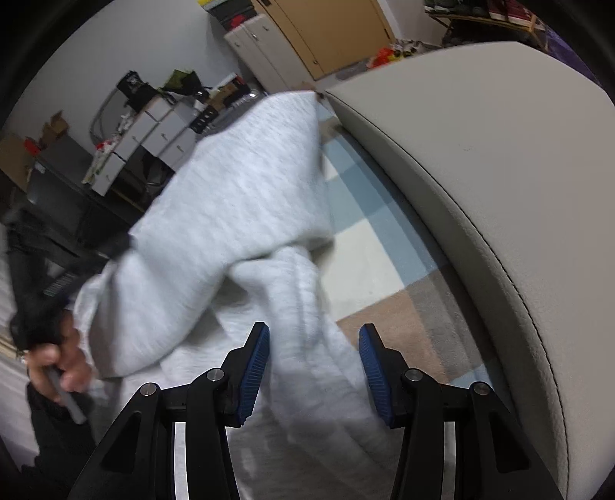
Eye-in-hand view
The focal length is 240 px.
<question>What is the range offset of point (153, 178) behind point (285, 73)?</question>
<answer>Roughly 344 mm.</answer>
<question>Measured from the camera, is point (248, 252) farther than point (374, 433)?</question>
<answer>Yes.</answer>
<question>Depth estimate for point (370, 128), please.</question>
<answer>Roughly 131 mm.</answer>
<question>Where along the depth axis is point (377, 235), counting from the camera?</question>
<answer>Roughly 143 mm.</answer>
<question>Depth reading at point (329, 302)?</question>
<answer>Roughly 137 mm.</answer>
